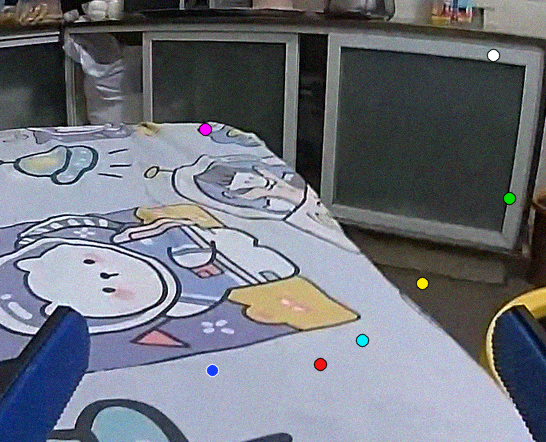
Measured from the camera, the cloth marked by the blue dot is 280 mm away.
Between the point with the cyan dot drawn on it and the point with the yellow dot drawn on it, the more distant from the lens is the point with the yellow dot drawn on it.
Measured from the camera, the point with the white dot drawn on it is 1187 mm away.
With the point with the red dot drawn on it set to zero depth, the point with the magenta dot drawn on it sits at 587 mm.
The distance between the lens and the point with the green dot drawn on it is 1309 mm.
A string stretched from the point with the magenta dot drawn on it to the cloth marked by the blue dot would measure 651 mm.
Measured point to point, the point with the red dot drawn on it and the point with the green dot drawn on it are 1215 mm apart.
